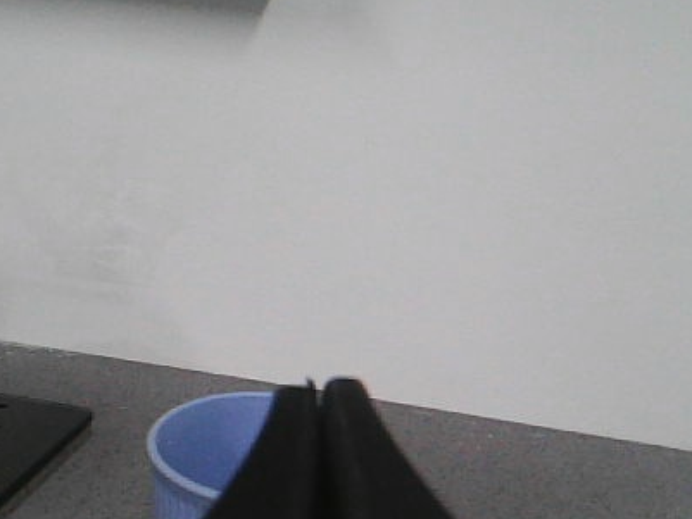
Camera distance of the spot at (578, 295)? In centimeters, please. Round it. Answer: 58cm
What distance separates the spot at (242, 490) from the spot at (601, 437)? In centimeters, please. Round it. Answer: 56cm
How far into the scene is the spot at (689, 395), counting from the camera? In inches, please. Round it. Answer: 23in
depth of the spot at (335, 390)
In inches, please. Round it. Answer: 4in
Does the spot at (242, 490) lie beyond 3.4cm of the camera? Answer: Yes
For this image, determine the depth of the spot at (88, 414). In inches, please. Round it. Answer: 21in
